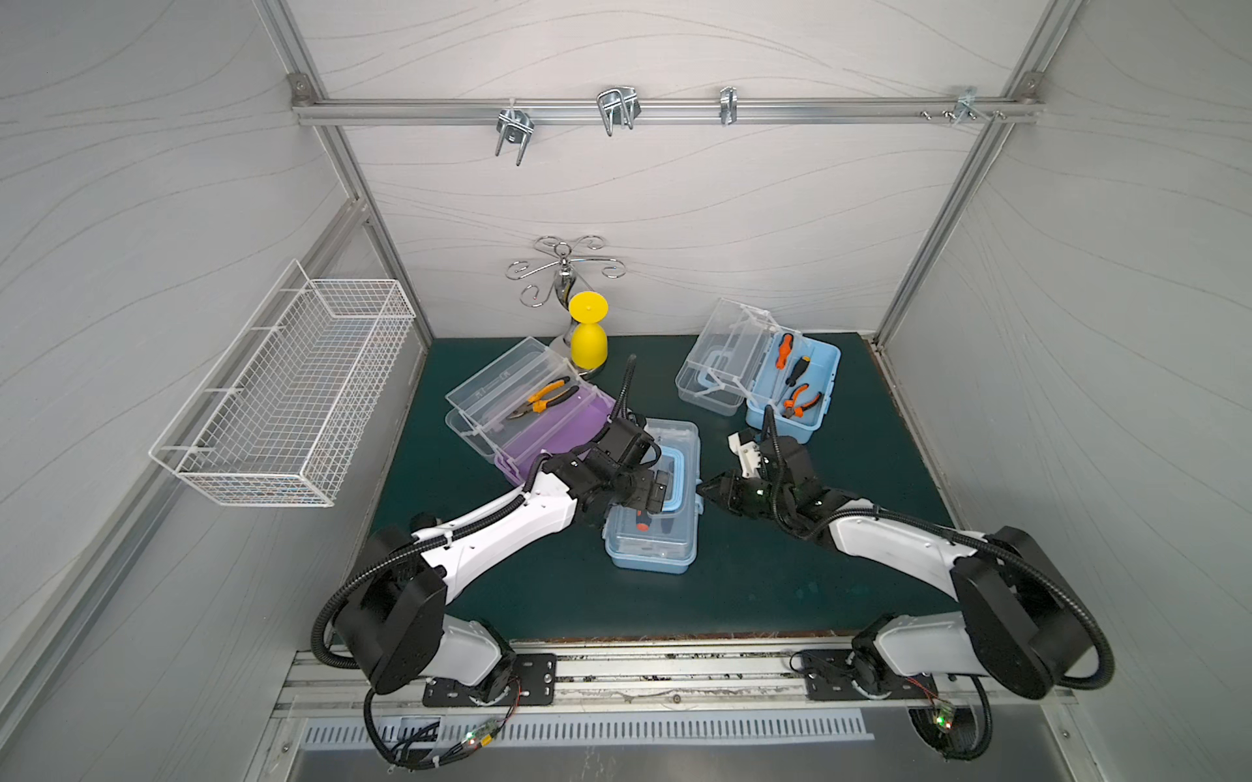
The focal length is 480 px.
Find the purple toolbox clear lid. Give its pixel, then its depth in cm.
(518, 393), 98.8 cm
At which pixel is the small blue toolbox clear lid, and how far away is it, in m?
(724, 370), 1.039 m
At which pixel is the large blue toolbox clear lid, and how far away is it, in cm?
(636, 539), 80.5 cm
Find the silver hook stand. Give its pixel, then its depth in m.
(558, 276), 0.965 m
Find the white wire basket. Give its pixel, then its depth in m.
(283, 412), 0.695 m
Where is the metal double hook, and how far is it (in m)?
(619, 107), 0.786 m
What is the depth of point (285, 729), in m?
0.704
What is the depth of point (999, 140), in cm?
87.0
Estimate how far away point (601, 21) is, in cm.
74.3
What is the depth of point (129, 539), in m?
0.497
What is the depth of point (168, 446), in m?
0.561
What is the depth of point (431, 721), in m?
0.729
